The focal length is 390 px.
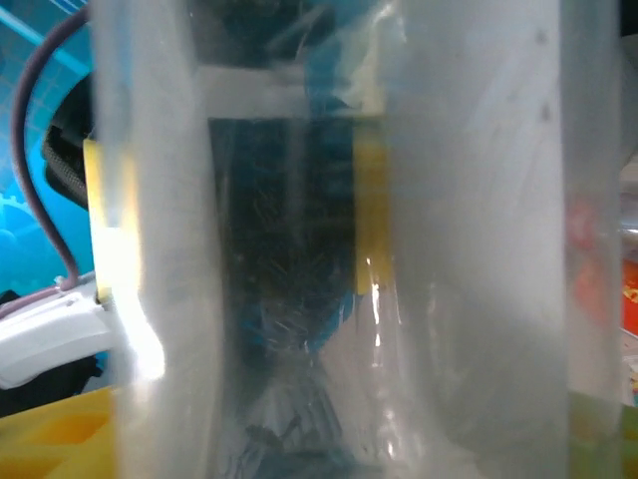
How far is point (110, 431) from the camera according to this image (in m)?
0.066

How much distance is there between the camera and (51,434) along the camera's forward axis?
0.214 feet

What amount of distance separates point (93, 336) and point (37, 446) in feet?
0.897

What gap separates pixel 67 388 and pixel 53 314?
0.144 meters

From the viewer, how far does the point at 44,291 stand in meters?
0.316

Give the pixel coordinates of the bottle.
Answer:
[469,250]

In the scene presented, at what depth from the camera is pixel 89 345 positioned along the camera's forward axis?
0.305 meters

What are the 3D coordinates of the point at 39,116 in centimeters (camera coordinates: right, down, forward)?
(-34.6, -15.6, 47.5)

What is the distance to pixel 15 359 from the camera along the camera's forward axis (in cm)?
32.0

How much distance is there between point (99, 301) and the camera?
269 millimetres

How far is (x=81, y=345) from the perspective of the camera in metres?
0.306

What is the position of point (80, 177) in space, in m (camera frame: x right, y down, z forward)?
(-0.129, -0.036, 0.207)

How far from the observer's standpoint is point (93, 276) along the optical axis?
289mm
